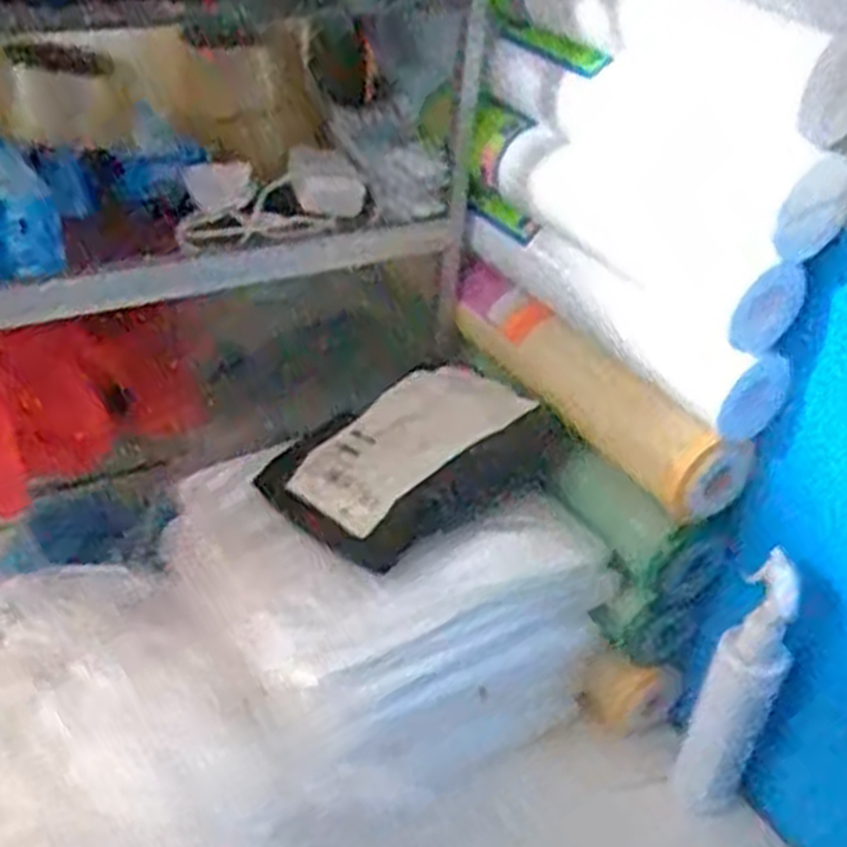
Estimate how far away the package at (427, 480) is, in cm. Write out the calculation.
Opposite edges: (303, 532), (528, 395)
Real size ≈ 19.3 cm
Size in pixels = √((528 - 303)² + (532 - 395)²) = 263 px
Focal length ≈ 1070 px
Depth = focal length · real size / size in pixels = 1070 · 19.3 / 263 = 78.5 cm
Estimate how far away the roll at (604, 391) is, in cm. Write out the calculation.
Opposite edges: (455, 307), (737, 498)
Real size ≈ 25.5 cm
Size in pixels = √((737 - 455)² + (498 - 307)²) = 341 px
Depth = focal length · real size / size in pixels = 1070 · 25.5 / 341 = 80.0 cm
